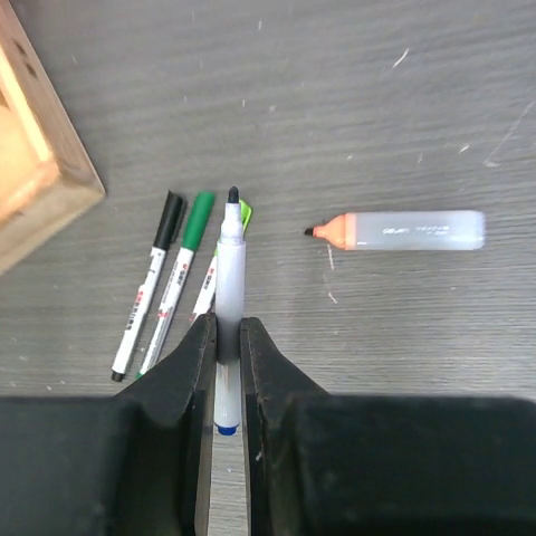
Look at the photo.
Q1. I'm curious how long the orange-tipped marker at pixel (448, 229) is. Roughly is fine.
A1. 4 in

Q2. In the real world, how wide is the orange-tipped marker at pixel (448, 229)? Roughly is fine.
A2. 1 in

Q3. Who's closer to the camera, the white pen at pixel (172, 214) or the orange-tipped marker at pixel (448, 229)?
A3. the orange-tipped marker

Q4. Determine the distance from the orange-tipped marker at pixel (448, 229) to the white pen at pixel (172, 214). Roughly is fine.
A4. 7 in

